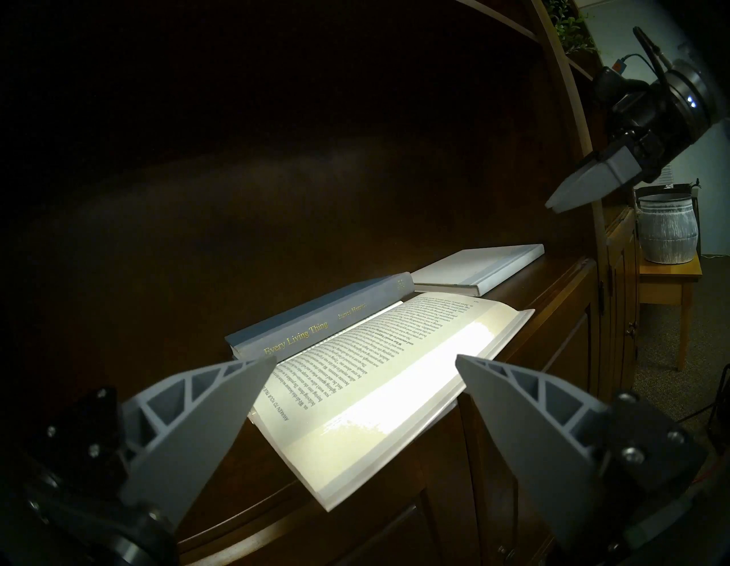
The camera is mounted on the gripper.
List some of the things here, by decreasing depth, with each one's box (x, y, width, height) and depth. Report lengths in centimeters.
white book: [412, 244, 132, 52], 46.4 cm
blue hardcover book: [226, 272, 188, 89], 29.5 cm
open book: [249, 293, 285, 218], 17.4 cm

